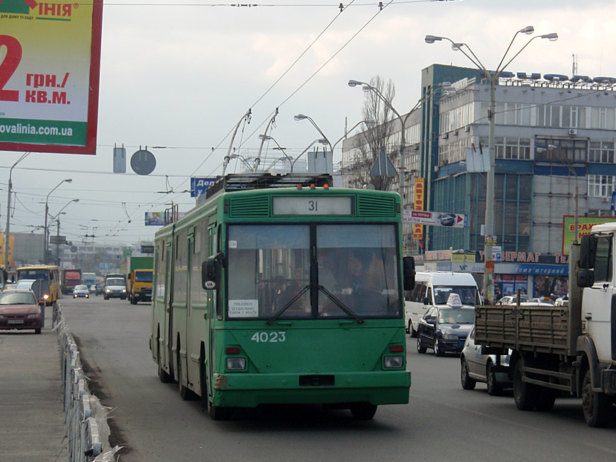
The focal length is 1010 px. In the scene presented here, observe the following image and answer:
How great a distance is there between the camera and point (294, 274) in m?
11.8

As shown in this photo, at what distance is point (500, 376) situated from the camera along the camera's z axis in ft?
56.0

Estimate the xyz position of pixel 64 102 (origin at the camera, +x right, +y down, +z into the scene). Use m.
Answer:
(-3.95, -2.09, 16.52)

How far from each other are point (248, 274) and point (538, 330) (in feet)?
14.8

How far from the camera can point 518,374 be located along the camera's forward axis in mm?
15042

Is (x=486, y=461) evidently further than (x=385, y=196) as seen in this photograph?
No

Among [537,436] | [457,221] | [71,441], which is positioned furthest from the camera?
[457,221]

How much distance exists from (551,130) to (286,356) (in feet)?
203

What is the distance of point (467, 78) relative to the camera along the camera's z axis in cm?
7421

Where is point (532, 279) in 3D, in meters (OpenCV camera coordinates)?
(15.26, 3.31, 68.49)

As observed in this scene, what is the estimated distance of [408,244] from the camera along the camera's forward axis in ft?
251

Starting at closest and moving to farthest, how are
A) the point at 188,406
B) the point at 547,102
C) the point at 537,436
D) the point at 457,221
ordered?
the point at 537,436, the point at 188,406, the point at 457,221, the point at 547,102

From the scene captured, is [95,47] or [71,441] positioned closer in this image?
[71,441]

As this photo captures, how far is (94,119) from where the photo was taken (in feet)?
54.4

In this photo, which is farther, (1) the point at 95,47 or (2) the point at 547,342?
(1) the point at 95,47

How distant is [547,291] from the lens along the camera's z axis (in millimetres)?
68219

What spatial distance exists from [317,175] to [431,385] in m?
6.72

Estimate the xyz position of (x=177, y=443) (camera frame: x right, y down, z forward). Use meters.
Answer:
(-1.41, 2.30, 10.91)

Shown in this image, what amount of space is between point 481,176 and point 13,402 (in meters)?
56.3

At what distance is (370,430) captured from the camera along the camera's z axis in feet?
39.4

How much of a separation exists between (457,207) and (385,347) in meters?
59.6

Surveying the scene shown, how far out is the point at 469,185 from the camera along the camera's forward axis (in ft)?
225

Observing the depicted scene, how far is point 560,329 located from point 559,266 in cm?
5701
